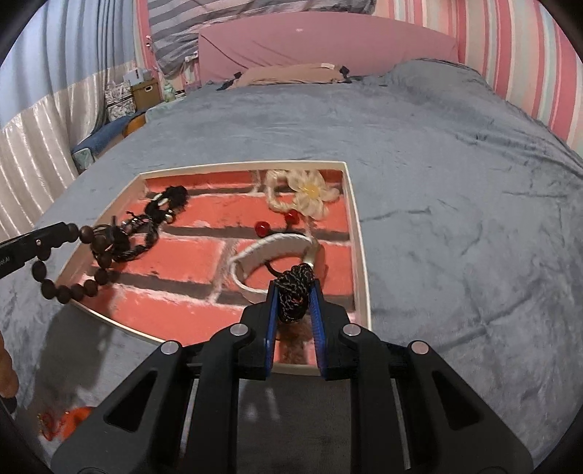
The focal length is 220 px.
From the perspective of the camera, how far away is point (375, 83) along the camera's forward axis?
106.3 centimetres

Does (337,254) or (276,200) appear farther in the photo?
(276,200)

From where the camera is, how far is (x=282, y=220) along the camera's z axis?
24.9 centimetres

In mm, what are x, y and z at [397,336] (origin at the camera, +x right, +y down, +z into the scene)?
(82, 81, 148)

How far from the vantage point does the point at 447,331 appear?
14.1cm

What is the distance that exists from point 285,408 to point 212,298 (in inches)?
4.30

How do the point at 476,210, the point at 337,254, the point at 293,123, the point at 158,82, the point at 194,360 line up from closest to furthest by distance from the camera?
the point at 194,360 < the point at 337,254 < the point at 476,210 < the point at 293,123 < the point at 158,82

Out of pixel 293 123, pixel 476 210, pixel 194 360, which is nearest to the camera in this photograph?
pixel 194 360

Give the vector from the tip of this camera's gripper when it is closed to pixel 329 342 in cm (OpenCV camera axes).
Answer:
(1.2, 0.1, -5.9)

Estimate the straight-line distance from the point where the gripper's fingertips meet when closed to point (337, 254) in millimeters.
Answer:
91

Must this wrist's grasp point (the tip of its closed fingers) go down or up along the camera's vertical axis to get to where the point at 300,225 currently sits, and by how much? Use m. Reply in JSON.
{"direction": "up", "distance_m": 0.043}

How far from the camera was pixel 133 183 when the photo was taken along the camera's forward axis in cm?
29.8

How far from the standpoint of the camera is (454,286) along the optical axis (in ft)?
0.56

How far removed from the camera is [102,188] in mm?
365

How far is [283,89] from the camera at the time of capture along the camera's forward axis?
0.91 metres

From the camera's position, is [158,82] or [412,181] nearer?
[412,181]

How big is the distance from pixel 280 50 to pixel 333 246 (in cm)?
162.3

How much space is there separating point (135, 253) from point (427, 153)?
51.2cm

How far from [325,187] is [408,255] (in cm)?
12.5

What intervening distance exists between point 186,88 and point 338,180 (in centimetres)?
190.6

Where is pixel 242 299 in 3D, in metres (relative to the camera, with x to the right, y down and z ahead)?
(-0.041, 0.057, 0.180)

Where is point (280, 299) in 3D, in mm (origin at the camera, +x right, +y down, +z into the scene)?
(-5, 33, 108)

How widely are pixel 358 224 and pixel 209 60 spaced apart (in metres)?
1.81

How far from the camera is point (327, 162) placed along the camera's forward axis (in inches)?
10.95

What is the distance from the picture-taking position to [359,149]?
377 millimetres

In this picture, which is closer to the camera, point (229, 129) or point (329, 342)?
point (329, 342)

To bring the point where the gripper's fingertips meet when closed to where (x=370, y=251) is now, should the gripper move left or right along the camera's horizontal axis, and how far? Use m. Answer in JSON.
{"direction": "right", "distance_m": 0.075}
